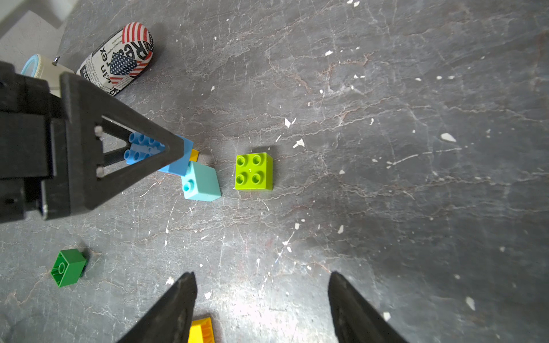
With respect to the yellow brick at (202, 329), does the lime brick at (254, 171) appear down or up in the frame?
Up.
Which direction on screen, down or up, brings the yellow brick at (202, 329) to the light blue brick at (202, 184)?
Up.
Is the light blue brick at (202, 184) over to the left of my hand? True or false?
True.
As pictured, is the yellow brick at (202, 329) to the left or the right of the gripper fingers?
Left.
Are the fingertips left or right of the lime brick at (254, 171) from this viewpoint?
Right.
